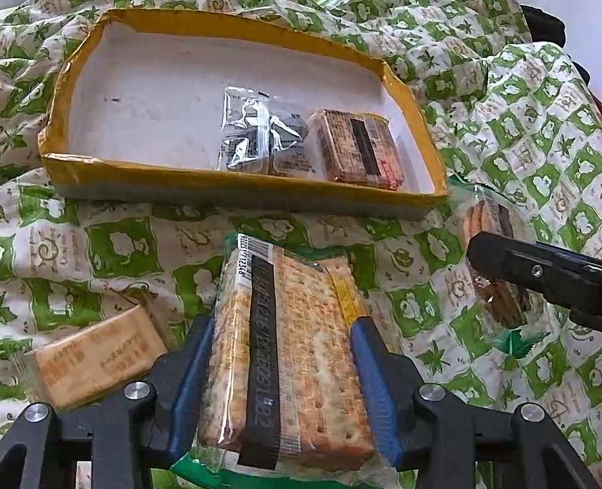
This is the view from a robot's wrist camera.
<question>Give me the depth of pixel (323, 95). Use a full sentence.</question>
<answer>The camera is separated from pixel (323, 95) by 12.4 in.</answer>
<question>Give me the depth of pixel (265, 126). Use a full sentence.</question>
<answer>The camera is separated from pixel (265, 126) by 9.5 in.</answer>
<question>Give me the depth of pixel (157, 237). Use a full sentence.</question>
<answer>The camera is separated from pixel (157, 237) by 7.7 in.</answer>
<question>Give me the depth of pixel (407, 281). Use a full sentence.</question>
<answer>The camera is separated from pixel (407, 281) by 10.0 in.</answer>
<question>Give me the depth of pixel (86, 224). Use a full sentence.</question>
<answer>The camera is separated from pixel (86, 224) by 7.4 in.</answer>
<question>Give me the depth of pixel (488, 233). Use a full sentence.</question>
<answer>The camera is separated from pixel (488, 233) by 5.7 in.</answer>
